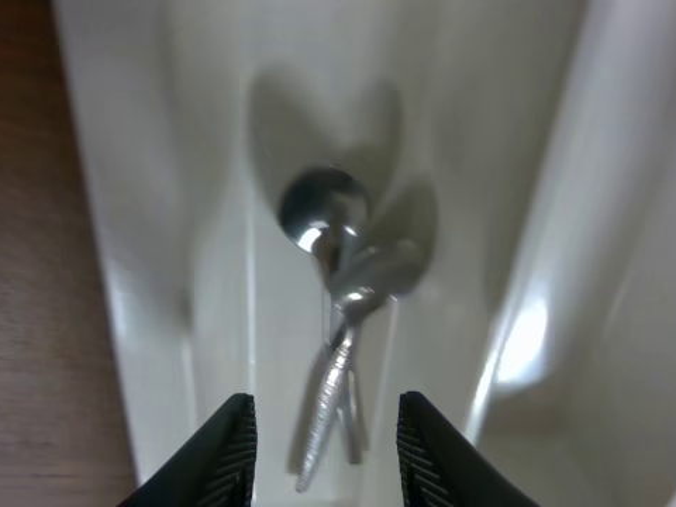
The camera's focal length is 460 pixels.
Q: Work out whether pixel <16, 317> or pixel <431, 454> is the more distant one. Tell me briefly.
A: Farther: pixel <16, 317>
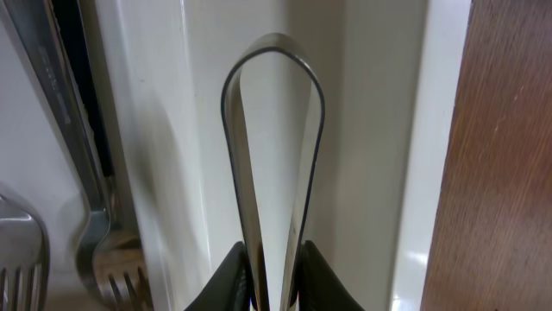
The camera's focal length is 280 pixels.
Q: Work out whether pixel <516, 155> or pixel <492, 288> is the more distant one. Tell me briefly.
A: Farther: pixel <492, 288>
